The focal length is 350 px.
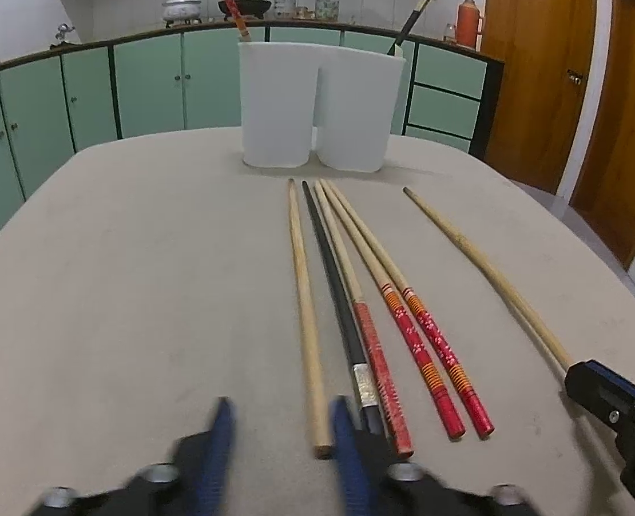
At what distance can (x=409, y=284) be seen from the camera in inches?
7.90

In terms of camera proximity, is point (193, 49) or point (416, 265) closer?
point (416, 265)

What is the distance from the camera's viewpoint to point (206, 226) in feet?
0.76

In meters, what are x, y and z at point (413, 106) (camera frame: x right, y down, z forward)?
(0.507, -0.802, 1.669)

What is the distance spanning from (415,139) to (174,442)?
0.50 meters

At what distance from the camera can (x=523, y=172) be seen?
2276mm

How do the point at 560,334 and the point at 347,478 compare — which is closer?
the point at 347,478

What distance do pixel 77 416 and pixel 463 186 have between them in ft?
1.28

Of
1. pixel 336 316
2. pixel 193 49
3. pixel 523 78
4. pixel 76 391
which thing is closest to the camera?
pixel 76 391

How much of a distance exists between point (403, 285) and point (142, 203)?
20.8 centimetres

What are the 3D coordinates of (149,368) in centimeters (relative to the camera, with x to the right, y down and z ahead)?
(-7.2, 4.6, 13.3)

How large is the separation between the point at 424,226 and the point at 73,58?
1952 mm

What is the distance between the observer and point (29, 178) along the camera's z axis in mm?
1149

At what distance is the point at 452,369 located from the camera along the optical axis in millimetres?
147

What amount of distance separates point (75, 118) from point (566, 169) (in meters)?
3.23

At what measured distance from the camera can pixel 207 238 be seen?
22.0cm

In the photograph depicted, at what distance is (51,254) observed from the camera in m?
0.19

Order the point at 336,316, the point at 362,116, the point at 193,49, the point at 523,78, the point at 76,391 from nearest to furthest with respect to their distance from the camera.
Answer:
the point at 76,391 → the point at 336,316 → the point at 362,116 → the point at 193,49 → the point at 523,78

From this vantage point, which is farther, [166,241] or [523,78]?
[523,78]

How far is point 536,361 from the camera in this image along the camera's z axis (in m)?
0.16

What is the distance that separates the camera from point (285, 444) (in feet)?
0.37

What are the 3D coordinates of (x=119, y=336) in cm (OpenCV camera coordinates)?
(-9.4, 3.5, 14.5)

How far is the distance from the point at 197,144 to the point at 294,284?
0.915 ft
